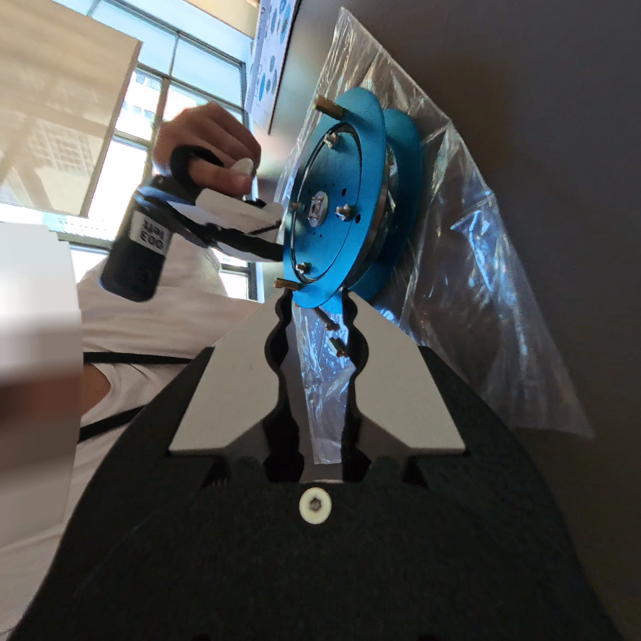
1. What's the depth of pixel <169, 284> in this frame? Round it.
Approximately 15 in.
2. dist pixel <503, 203> to pixel <624, 145>? Round it.
Approximately 1 in.
3. Camera-wise, pixel <297, 412> or pixel <336, 317>, which is closer?
Pixel <336, 317>.
